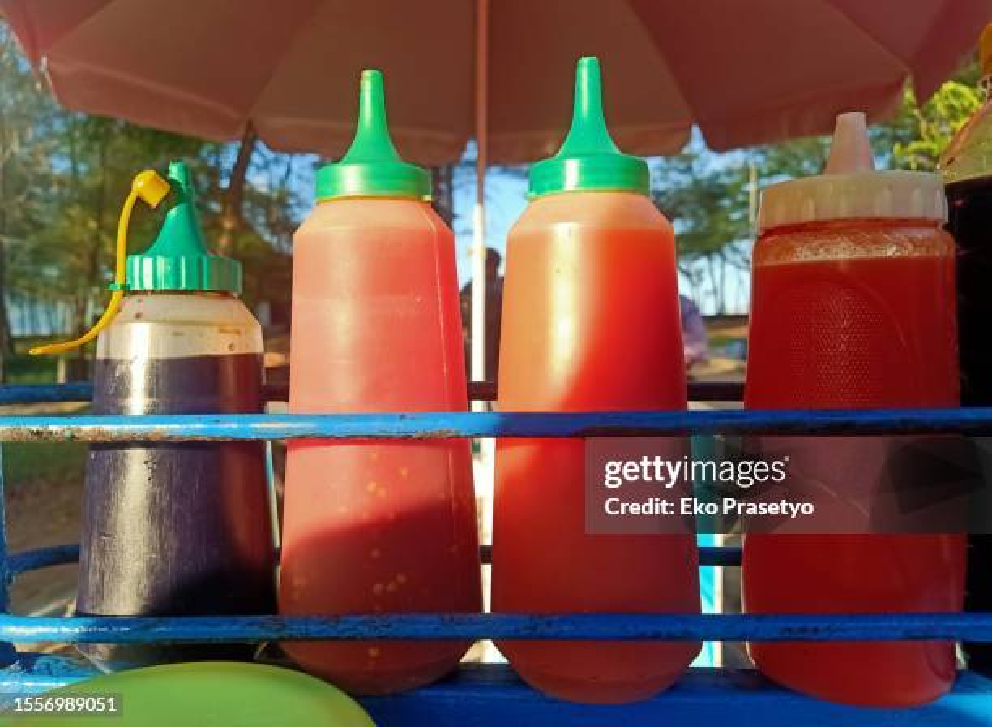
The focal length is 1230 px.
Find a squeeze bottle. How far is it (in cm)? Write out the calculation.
Position in the image: (585, 364)
Opposite edges: (585, 700), (590, 57)
Size in the image = √((590 − 585)² + (700 − 57)²) = 643 px
True size ≈ 23.1 cm
Distance = focal length × true size / size in the image = 1230 × 23.1 / 643 = 44.2 cm
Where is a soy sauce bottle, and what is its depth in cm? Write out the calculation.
Position in the image: (174, 489)
Opposite edges: (174, 659), (179, 163)
Size in the image = √((179 − 174)² + (659 − 163)²) = 496 px
True size ≈ 18.6 cm
Distance = focal length × true size / size in the image = 1230 × 18.6 / 496 = 46.1 cm
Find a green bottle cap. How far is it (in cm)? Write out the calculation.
Position in the image: (589, 148)
Opposite edges: (589, 57), (589, 190)
Size in the image = 190 − 57 = 133 px
True size ≈ 4.9 cm
Distance = focal length × true size / size in the image = 1230 × 4.9 / 133 = 45.3 cm
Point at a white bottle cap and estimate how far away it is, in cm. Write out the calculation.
Position in the image: (853, 187)
Opposite edges: (762, 192), (940, 182)
Size in the image = √((940 − 762)² + (192 − 182)²) = 178 px
True size ≈ 6.4 cm
Distance = focal length × true size / size in the image = 1230 × 6.4 / 178 = 44.2 cm
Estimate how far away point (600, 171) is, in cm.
44.3
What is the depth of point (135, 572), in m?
0.454
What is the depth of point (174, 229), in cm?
47.4
